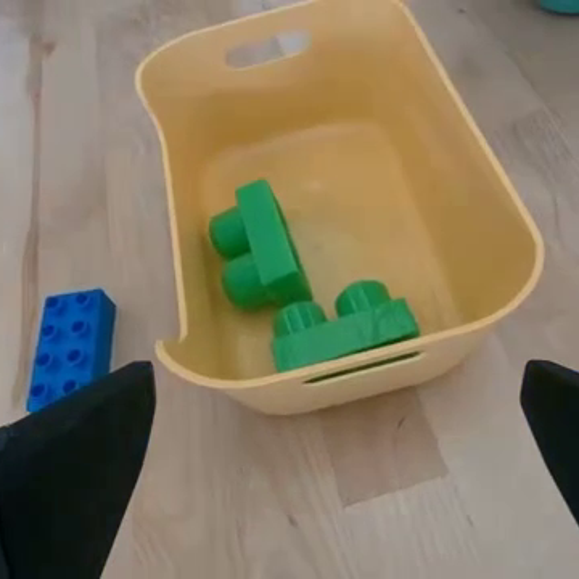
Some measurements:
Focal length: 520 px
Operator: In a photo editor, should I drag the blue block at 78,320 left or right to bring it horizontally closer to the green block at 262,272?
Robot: right
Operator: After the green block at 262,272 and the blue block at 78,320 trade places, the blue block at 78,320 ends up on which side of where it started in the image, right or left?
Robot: right
